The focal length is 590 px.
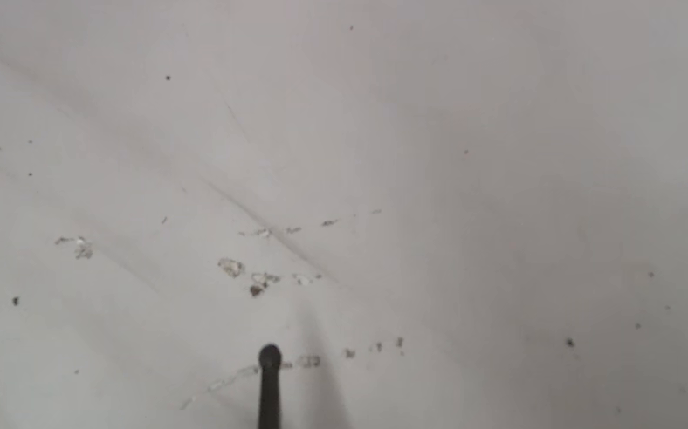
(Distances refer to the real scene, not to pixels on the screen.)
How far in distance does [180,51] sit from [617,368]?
12.2 cm

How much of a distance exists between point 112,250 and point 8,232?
23 mm

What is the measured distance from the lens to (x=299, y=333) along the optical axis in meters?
0.12

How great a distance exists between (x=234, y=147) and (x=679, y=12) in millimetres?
126

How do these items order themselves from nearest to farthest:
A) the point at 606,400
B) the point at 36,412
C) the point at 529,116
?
the point at 36,412 < the point at 606,400 < the point at 529,116

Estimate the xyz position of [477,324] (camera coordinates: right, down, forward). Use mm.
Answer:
(28, 23, 134)

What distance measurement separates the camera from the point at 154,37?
0.14 meters

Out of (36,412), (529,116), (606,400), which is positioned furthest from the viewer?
(529,116)

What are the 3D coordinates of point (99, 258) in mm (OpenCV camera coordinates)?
(-54, 9, 122)

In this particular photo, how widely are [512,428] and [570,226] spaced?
4.7 cm

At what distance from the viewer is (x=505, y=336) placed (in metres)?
0.13

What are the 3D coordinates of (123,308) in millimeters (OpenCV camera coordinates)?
(-48, 19, 120)

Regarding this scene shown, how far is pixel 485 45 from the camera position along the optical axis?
0.16 meters

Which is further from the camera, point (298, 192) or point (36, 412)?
point (298, 192)

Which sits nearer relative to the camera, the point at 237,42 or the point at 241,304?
the point at 241,304

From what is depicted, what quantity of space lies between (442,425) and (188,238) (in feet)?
0.22

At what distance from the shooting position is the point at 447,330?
0.433 feet

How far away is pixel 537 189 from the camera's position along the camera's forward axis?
0.484 ft

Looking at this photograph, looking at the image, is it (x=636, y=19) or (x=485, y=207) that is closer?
(x=485, y=207)

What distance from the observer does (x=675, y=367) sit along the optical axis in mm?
139

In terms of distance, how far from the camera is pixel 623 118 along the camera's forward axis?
0.521ft

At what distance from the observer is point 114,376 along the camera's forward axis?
0.377 ft
